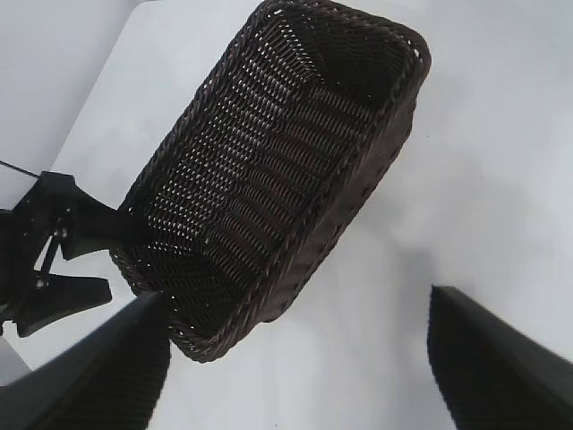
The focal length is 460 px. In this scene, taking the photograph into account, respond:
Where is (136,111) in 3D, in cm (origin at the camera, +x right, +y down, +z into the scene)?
(-21.7, -13.3, 65.4)

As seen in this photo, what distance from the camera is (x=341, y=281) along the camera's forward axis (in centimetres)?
39.4

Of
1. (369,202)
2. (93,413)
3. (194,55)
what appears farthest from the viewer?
(194,55)

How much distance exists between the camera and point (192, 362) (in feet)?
1.436

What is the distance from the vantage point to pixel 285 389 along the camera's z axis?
381 millimetres

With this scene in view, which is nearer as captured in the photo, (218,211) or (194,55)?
(218,211)

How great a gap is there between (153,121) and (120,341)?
572 millimetres

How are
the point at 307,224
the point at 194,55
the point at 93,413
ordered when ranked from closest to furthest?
the point at 93,413 → the point at 307,224 → the point at 194,55

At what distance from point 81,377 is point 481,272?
1.043 feet

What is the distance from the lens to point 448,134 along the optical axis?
0.401 m

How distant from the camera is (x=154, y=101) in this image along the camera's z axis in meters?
0.643

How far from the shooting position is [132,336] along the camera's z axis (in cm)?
9.7

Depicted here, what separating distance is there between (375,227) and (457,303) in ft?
0.964

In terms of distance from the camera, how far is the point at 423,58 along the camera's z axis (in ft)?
1.001

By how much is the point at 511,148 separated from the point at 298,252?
0.199 meters

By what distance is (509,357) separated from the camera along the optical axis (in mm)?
84

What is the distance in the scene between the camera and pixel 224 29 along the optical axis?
63.5cm

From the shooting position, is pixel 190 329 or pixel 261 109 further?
pixel 261 109

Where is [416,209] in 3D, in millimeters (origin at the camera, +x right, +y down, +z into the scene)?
(107, 3, 386)

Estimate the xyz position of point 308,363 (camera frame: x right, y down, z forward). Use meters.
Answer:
(0.016, 0.130, 0.380)

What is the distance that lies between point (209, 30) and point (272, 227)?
351 millimetres

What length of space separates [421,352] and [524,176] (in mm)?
155
